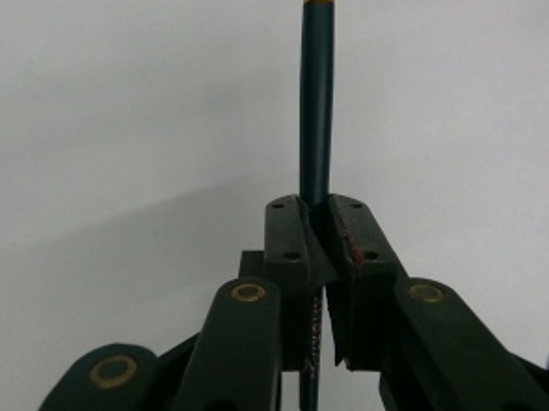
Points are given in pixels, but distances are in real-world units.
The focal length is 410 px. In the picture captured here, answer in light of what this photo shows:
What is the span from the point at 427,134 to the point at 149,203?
10.3 cm

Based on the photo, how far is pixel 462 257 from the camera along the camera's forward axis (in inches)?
5.77

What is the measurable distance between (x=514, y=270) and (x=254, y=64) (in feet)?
0.400

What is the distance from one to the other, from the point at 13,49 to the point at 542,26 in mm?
197

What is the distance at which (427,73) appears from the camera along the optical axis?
6.03 inches

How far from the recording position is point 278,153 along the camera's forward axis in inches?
5.59

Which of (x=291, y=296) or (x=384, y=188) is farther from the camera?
(x=384, y=188)

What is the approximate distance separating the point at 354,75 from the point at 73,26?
9.9cm

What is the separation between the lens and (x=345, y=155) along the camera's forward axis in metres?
0.145

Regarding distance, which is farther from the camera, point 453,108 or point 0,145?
point 453,108

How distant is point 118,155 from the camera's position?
13.5cm

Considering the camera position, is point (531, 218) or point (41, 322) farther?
point (531, 218)

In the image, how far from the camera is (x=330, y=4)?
0.263 feet

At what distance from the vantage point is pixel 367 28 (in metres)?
0.152

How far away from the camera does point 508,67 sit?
0.158 m

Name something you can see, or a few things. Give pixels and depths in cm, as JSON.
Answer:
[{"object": "pencil", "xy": [317, 108], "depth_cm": 8.4}]

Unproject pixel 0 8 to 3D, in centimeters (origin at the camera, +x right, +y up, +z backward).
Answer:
(-9.1, 6.6, -13.5)

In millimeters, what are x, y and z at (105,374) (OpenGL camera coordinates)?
(-23, -23, -55)
